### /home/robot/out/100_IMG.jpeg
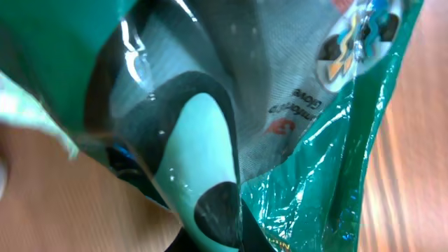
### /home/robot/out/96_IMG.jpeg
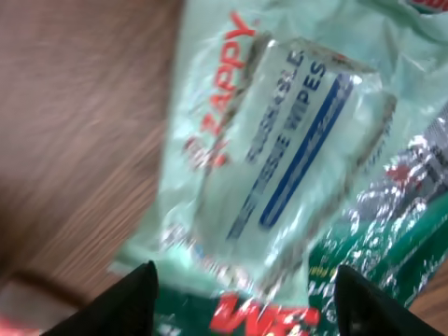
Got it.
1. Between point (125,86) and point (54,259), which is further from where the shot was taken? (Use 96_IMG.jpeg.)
Point (54,259)
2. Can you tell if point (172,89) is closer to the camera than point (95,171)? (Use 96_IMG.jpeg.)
Yes
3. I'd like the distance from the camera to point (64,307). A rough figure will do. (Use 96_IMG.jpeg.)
188 mm
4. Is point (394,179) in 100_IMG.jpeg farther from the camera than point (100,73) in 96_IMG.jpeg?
Yes
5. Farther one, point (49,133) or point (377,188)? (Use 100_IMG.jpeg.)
Point (377,188)
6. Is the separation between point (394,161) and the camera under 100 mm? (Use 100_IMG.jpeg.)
No
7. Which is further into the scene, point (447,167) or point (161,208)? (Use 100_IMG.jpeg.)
Point (447,167)
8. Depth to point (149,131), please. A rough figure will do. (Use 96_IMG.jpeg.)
127 mm
